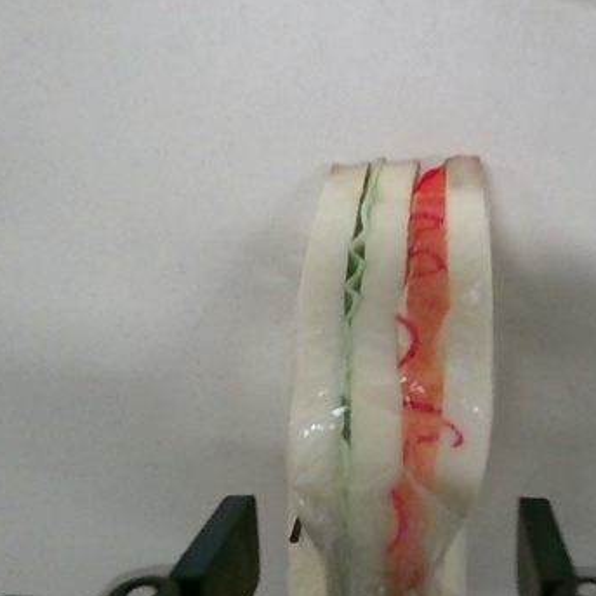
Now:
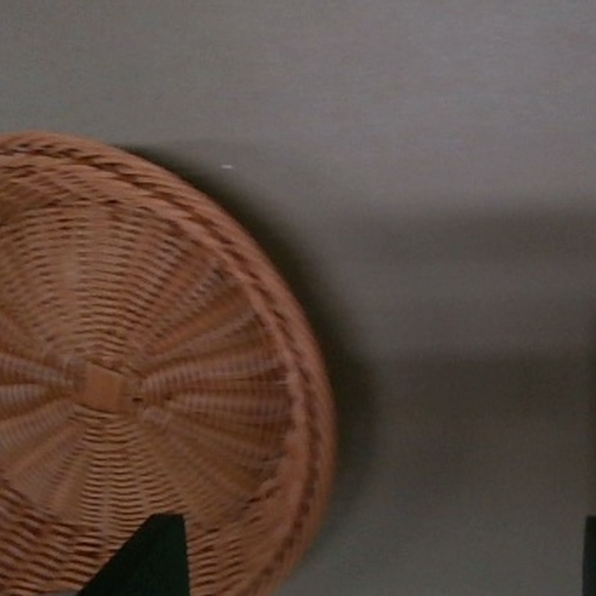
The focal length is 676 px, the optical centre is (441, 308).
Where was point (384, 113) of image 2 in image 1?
out of view
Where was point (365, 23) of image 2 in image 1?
out of view
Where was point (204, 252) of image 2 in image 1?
out of view
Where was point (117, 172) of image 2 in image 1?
out of view
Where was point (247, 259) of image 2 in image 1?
out of view
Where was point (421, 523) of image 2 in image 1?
out of view
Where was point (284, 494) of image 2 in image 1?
out of view
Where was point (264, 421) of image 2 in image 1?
out of view
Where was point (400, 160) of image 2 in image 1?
out of view
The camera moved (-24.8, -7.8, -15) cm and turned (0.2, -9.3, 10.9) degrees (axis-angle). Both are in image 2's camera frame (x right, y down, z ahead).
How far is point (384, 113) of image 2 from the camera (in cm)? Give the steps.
Match in image 1: out of view, so can't triangulate
Depth ≈ 35.5 cm
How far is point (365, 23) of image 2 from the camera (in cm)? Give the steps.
Match in image 1: out of view, so can't triangulate
Depth ≈ 34.5 cm
